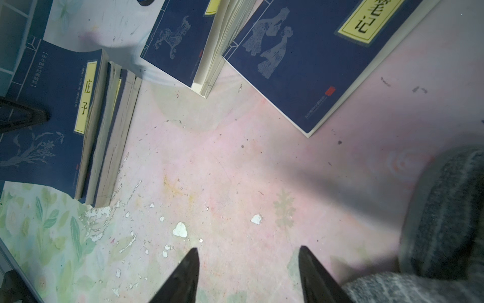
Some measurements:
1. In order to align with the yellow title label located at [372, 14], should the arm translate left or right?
Right
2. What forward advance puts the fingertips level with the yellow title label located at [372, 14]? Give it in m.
0.111 meters
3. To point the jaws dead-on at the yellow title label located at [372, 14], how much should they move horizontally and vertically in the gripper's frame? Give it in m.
0.105 meters to the right / 0.122 meters up
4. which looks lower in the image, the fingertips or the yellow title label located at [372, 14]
The fingertips
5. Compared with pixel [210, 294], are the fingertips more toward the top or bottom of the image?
Top
